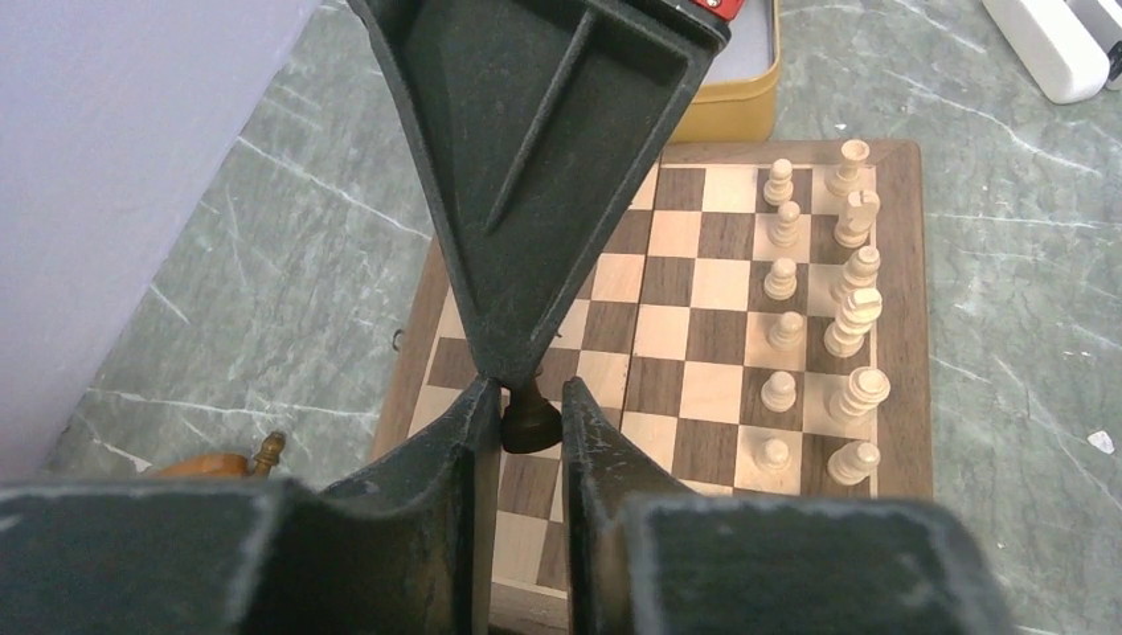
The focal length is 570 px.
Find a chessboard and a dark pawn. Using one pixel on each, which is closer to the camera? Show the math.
Chessboard: pixel (660, 340), depth ≈ 31.2 cm
Dark pawn: pixel (531, 417), depth ≈ 13.7 cm
Compare the depths: 13.7 < 31.2
Closer: dark pawn
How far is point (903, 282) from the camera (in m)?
0.291
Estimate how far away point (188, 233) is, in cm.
48.2
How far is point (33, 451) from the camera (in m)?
0.422
